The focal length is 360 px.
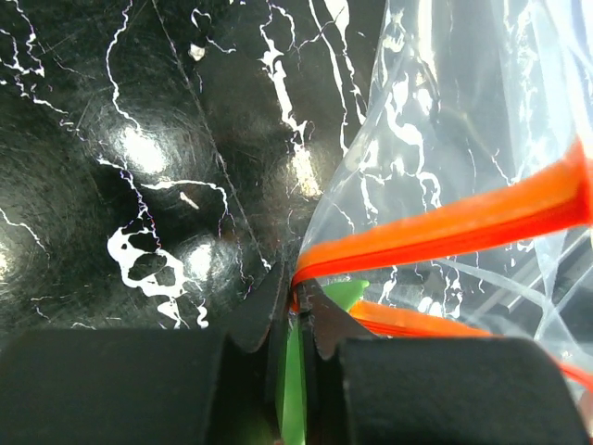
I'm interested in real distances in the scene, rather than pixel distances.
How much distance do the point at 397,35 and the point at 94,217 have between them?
0.615 ft

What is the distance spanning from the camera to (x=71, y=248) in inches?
5.82

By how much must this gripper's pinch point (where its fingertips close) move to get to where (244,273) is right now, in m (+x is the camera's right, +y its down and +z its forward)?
(-0.027, 0.006, 0.044)

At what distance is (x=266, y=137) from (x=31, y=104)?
0.315 feet

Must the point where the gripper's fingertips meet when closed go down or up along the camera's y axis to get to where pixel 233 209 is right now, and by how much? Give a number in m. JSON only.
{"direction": "up", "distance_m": 0.028}

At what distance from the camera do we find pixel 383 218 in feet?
0.770

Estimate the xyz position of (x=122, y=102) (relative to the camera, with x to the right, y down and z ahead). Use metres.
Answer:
(-0.071, -0.050, 0.145)

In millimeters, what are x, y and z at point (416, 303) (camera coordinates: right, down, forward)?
(90, 59, 275)

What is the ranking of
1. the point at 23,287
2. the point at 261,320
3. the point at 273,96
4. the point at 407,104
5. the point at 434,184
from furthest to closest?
the point at 434,184, the point at 407,104, the point at 273,96, the point at 23,287, the point at 261,320

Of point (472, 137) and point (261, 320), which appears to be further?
point (472, 137)

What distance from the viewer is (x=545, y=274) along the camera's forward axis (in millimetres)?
369

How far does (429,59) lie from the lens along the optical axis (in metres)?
0.223

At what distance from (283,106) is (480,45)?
158 mm

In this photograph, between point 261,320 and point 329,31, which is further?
point 329,31

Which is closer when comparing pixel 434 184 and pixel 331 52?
pixel 331 52

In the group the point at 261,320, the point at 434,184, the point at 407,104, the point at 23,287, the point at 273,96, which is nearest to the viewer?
the point at 261,320

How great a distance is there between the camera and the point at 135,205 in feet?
0.515

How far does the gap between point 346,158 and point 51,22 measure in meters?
0.146

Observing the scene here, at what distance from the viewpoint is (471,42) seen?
23.7cm

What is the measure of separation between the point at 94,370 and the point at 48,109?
5.42 inches

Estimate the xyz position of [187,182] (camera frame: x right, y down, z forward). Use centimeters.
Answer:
(-5.1, -2.0, 16.6)

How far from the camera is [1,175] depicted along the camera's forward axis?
0.429 ft

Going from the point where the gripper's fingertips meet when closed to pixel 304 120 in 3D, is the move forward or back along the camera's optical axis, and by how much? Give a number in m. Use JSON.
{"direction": "forward", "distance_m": 0.041}

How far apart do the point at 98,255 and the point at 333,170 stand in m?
0.126

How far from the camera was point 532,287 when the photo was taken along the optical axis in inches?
14.30

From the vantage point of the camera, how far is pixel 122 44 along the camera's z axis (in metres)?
0.140

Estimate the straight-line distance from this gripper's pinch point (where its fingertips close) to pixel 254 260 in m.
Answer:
0.050
